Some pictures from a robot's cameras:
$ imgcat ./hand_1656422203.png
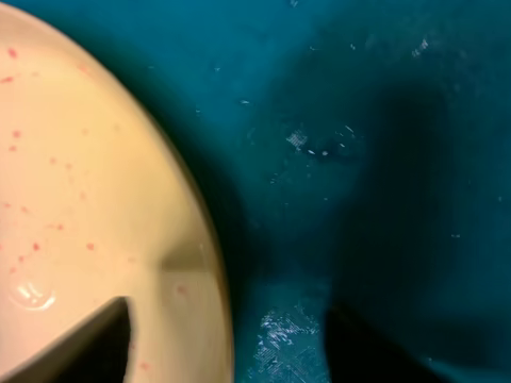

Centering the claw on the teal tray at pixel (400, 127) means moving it 41 millimetres to the right and 51 millimetres up.
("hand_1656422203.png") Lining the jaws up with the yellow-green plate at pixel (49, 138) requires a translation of 57 millimetres to the left and 40 millimetres up.
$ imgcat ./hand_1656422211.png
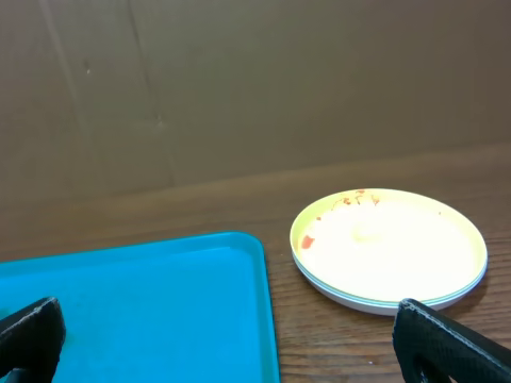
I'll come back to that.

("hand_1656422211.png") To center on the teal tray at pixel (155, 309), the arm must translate left.
